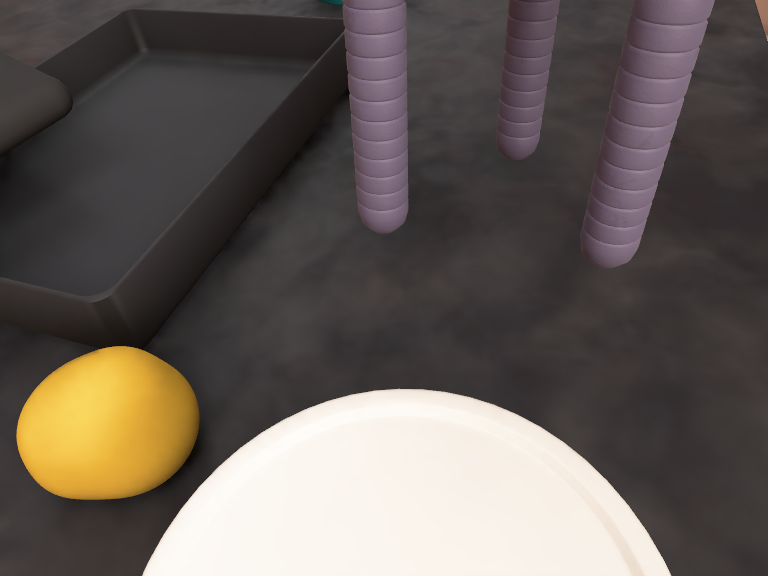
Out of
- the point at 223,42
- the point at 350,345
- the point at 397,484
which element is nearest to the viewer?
the point at 397,484

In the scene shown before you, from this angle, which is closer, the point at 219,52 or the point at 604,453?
the point at 604,453

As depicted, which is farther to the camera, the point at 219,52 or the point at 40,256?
the point at 219,52

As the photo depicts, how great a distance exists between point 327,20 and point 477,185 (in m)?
0.184

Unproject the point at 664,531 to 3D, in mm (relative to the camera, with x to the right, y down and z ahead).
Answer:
(89, 78, 183)

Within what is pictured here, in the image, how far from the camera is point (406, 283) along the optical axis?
0.270 meters

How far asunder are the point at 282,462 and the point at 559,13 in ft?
1.512

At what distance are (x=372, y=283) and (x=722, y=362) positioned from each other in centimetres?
14.9

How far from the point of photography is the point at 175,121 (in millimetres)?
393

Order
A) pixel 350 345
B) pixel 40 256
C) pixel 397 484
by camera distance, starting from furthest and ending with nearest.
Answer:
1. pixel 40 256
2. pixel 350 345
3. pixel 397 484

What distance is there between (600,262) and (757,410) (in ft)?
0.315

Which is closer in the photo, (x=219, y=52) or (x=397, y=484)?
(x=397, y=484)

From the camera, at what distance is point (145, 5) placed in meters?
0.570

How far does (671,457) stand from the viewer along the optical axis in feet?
0.655

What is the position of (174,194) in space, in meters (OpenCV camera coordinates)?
(-0.121, -0.054, 0.332)

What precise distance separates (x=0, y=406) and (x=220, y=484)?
0.169 meters

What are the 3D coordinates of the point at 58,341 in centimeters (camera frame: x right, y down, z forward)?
(-14.9, 2.5, 26.3)

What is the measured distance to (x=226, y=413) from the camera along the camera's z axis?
228 millimetres

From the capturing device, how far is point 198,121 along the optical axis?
39.0 cm

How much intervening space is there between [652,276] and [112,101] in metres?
0.384

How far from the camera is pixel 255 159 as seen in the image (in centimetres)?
30.8

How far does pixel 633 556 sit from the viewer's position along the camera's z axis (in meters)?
0.109

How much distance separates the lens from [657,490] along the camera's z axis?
0.192m
